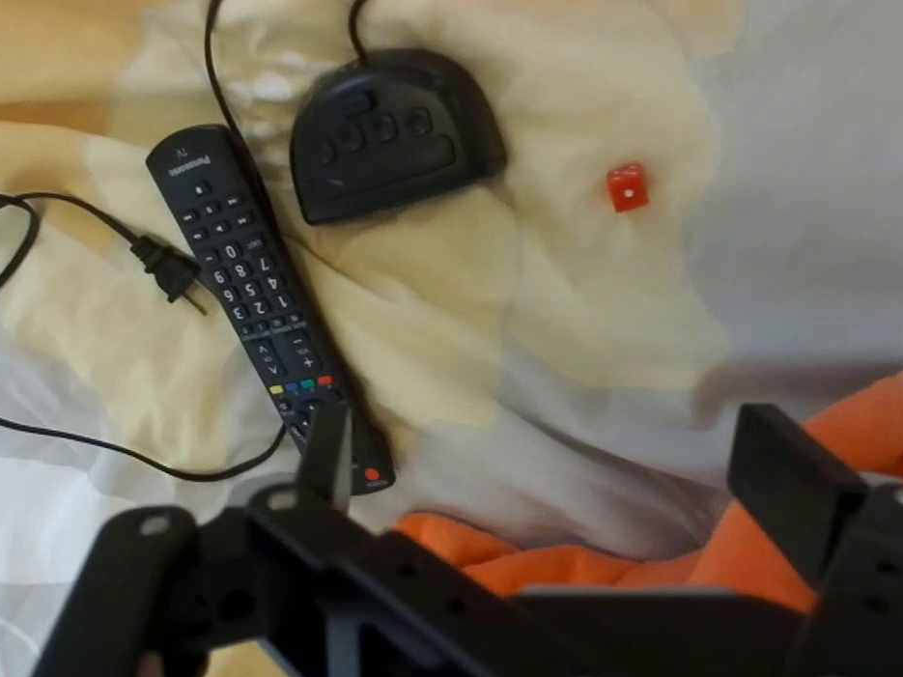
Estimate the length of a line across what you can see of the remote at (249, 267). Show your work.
Actual size ≈ 21.1 cm
Endpoints: (183, 130), (360, 494)
Size in the image = √((360 − 183)² + (494 − 130)²) = 405 px
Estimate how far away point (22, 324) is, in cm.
40.9
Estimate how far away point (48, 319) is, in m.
0.405
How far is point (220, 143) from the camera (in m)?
0.324
